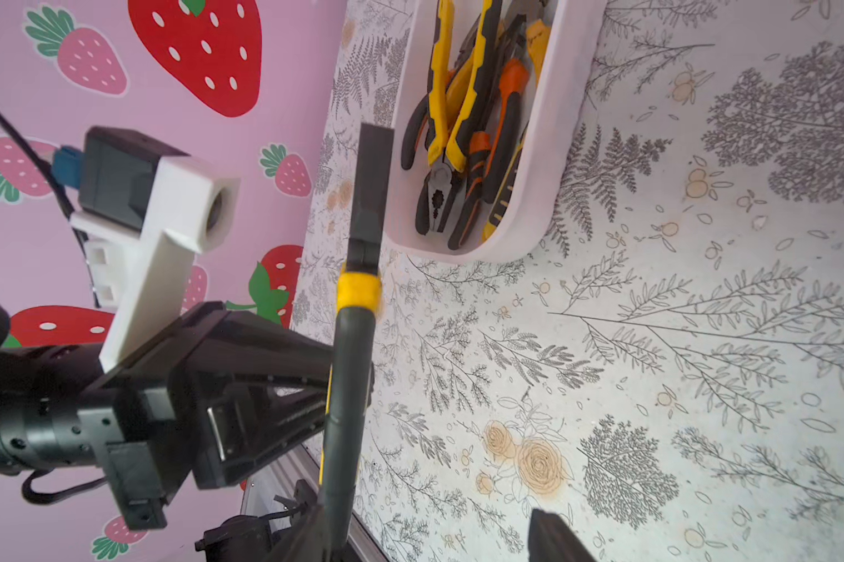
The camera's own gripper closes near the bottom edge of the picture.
Prompt: Does the white storage box seen at (562, 144) lie left or right of the jaws?
Response: Right.

Prompt: by how far is the white storage box seen at (562, 144) above or below the gripper axis in the wrist cam image
[mm]
Response: Up 78 mm.

Prompt: Estimate depth: the white storage box seen at (562, 144). [mm]
Response: 266 mm.

